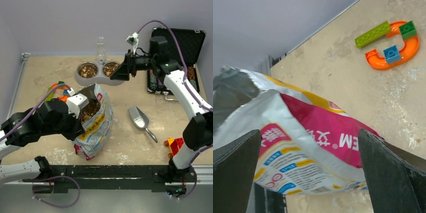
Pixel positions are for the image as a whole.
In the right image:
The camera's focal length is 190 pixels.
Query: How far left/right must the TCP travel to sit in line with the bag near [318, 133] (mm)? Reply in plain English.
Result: 12 millimeters to the right, roughly.
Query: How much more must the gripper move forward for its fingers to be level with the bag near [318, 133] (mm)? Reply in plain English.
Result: About 63 millimeters along the axis.
